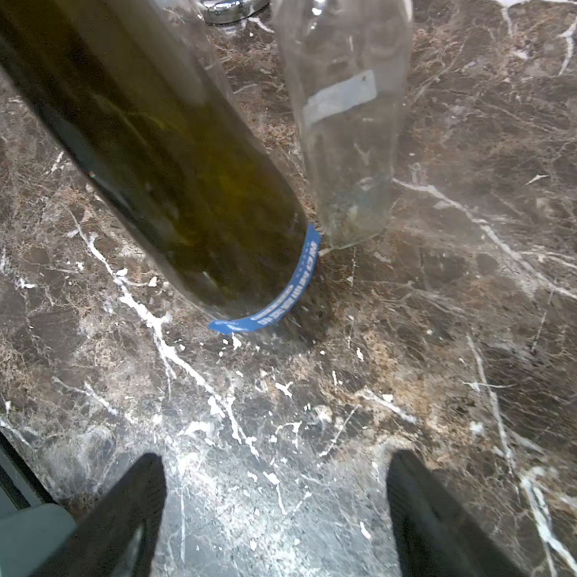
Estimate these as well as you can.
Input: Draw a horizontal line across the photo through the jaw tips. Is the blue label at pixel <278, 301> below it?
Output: No.
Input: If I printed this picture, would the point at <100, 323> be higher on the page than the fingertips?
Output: Yes.
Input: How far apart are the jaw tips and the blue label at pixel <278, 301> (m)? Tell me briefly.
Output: It measures 0.074 meters.
